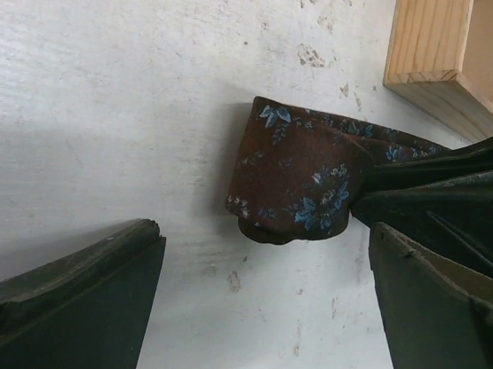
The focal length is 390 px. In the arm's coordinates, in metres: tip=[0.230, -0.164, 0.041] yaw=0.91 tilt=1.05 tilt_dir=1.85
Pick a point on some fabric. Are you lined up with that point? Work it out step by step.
Fabric: at (310, 151)
Where the gripper would land if lowered straight down: (262, 228)
Offset right in the picture ≈ 0.012 m
Offset up in the picture ≈ 0.031 m
Picture right, in the arm's axes = (cos(yaw), sin(yaw)) = (cos(0.91), sin(0.91)) = (0.614, 0.790)
Picture up, in the arm's axes = (-sin(yaw), cos(yaw)) = (-0.790, 0.614)
Move = offset right × picture right + offset up × picture up = 0.012 × (0.614, 0.790) + 0.031 × (-0.790, 0.614) = (-0.017, 0.029) m
New position = tip + move = (0.230, -0.164) + (-0.017, 0.029) = (0.213, -0.135) m
Length of the move = √((-0.017)² + 0.029²) = 0.034 m
Lined up (within 0.02 m)? 0.034 ≥ 0.02, so no
